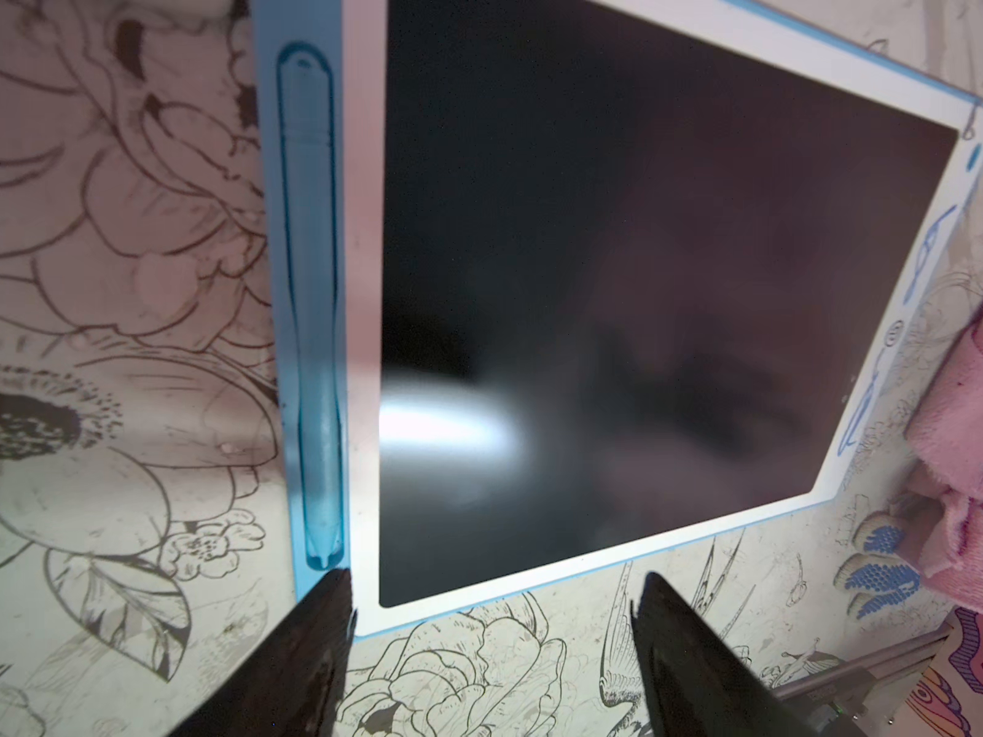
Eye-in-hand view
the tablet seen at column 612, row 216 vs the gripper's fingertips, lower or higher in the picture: higher
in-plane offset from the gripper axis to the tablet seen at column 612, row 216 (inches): right by 1.3, up by 2.7
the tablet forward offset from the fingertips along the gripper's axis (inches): 2.5
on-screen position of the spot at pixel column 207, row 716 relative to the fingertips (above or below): below
